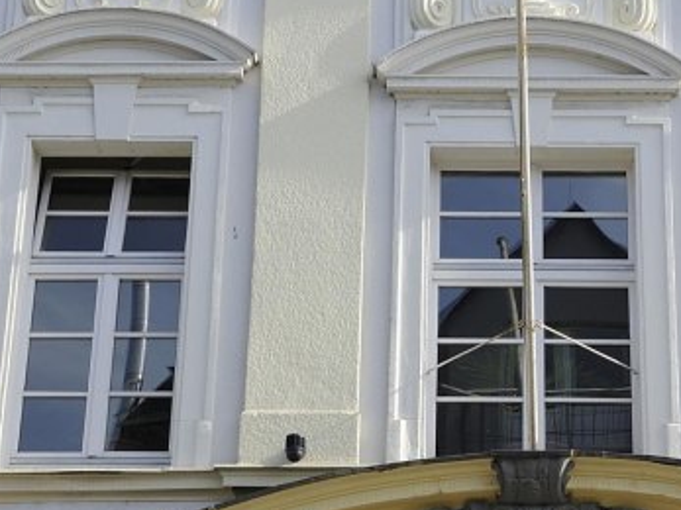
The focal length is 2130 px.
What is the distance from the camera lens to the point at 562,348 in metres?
11.5

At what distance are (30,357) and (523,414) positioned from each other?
2.67 m

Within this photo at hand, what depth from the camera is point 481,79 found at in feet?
38.7

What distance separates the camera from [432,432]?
36.7ft

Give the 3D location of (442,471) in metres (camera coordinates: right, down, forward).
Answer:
(0.50, 1.07, 10.57)

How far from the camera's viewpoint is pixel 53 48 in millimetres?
12092

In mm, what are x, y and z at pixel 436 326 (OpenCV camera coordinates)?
(515, 384, 11450)

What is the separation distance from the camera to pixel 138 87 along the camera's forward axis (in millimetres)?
11991

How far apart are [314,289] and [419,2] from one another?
6.02ft

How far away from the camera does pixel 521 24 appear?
1121 centimetres

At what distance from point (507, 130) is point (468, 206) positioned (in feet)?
1.57

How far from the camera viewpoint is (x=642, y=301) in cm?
1127

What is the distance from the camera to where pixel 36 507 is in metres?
11.1

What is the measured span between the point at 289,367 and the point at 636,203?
2.10 meters

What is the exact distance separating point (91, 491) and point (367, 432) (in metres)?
1.44

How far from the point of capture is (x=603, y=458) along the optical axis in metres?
10.5

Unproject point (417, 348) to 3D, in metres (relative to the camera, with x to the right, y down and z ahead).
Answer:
(0.40, 0.49, 11.30)

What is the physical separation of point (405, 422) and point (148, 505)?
54.1 inches
